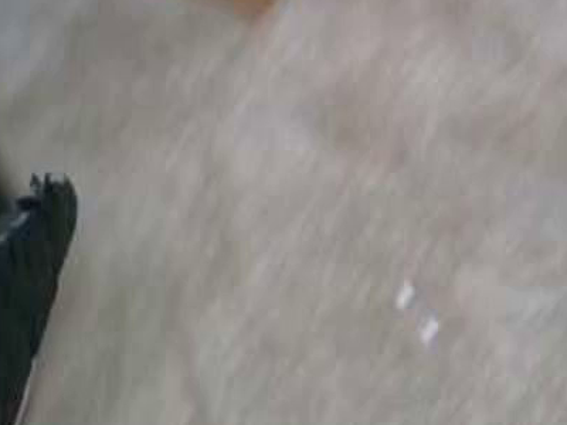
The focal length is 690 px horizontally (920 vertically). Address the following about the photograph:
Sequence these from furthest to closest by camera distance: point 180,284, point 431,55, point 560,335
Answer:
point 431,55 → point 180,284 → point 560,335

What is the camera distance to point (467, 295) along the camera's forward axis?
0.472m

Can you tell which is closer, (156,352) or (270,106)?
(156,352)

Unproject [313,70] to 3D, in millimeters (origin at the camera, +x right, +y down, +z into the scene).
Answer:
(29, -98, 629)

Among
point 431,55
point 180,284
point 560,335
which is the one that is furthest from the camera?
point 431,55

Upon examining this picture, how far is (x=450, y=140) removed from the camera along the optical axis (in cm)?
55.3

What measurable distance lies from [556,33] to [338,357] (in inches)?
12.17

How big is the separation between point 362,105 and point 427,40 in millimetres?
85

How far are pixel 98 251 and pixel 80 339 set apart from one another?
6.4cm

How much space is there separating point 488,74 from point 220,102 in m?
0.236

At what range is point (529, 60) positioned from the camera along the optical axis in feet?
1.924

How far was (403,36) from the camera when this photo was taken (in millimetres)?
632

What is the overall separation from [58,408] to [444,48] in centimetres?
38.9

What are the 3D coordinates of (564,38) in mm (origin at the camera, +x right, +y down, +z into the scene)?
(245, -114, 591)

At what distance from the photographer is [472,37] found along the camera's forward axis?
0.615m

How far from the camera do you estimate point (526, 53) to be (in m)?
0.591

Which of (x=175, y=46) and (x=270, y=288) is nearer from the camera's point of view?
(x=270, y=288)

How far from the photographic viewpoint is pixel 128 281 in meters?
0.535

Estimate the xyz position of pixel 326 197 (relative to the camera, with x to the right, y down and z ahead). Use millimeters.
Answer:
(35, -9, 543)

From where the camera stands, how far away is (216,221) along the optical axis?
55.0 centimetres

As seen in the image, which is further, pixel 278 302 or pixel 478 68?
pixel 478 68

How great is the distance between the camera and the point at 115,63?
0.686 metres

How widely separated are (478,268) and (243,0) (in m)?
0.322
